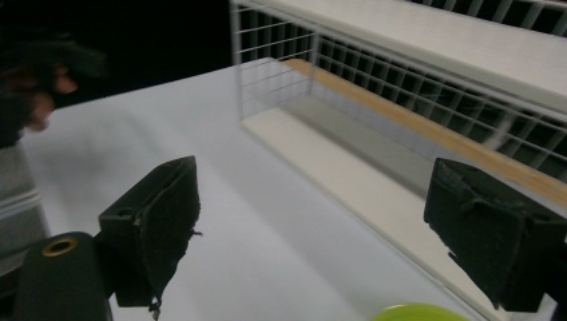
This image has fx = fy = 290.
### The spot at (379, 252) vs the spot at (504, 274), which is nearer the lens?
The spot at (504, 274).

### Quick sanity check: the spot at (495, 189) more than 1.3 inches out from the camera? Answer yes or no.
Yes.

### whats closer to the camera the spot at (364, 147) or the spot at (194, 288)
The spot at (194, 288).

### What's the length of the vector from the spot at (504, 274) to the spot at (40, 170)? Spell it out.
Nineteen inches.

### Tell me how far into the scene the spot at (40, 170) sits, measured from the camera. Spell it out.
Fourteen inches.

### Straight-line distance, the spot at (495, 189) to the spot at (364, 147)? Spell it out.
Fourteen inches.

